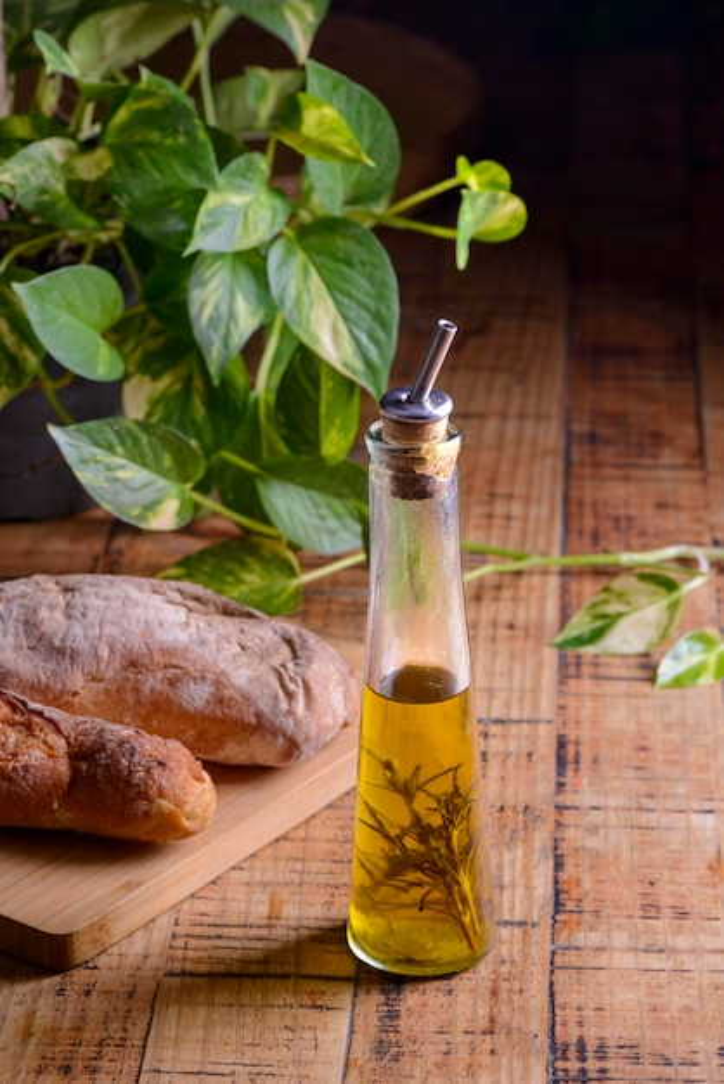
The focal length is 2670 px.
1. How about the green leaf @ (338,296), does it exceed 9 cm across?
no
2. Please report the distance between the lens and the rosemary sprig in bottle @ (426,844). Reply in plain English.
Looking through the camera, the rosemary sprig in bottle @ (426,844) is about 108.7 cm away.
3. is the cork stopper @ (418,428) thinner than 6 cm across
yes
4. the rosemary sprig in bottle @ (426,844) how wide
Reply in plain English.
The rosemary sprig in bottle @ (426,844) has a width of 4.9 cm.
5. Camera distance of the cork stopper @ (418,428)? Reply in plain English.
The distance from the camera to the cork stopper @ (418,428) is 102.3 cm.
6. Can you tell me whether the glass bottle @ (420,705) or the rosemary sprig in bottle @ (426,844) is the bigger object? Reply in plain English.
In reality, between the glass bottle @ (420,705) and the rosemary sprig in bottle @ (426,844), the bigger object is the glass bottle.
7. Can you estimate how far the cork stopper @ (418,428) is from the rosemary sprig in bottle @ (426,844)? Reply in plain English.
From the rosemary sprig in bottle @ (426,844) to the cork stopper @ (418,428) it is 17.8 cm.
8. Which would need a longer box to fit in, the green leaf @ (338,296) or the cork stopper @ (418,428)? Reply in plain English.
Between the green leaf @ (338,296) and the cork stopper @ (418,428), the physically larger object is the green leaf.
